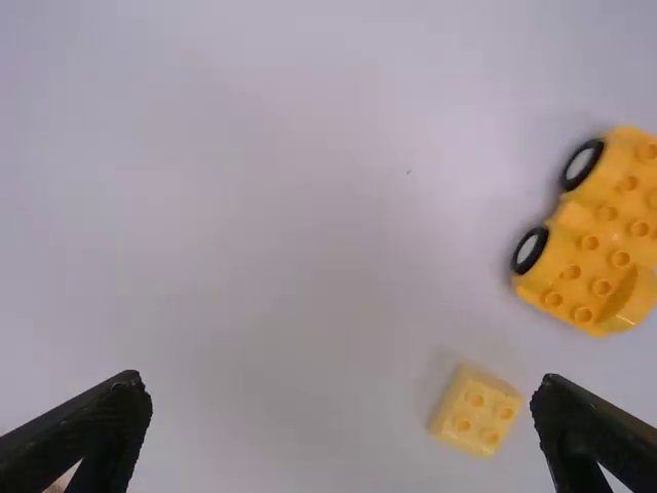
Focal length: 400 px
Where should a highlight box go to cover the black wheel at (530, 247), right or left? right
Scrolling through this picture from its lower end, which of the small yellow brick at (479, 406) or the black wheel do you come across first? the small yellow brick
